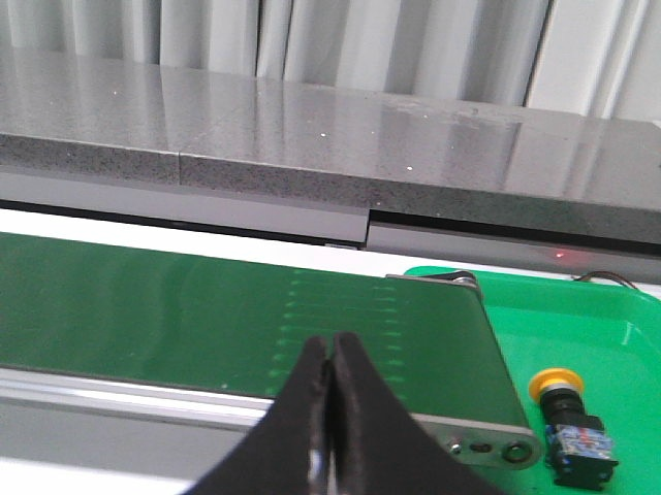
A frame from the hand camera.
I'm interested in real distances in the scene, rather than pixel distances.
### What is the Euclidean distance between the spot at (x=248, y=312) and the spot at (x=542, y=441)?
22.3 cm

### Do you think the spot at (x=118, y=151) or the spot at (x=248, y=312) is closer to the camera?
the spot at (x=248, y=312)

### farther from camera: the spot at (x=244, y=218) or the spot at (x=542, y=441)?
the spot at (x=244, y=218)

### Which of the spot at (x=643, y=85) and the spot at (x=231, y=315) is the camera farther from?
the spot at (x=643, y=85)

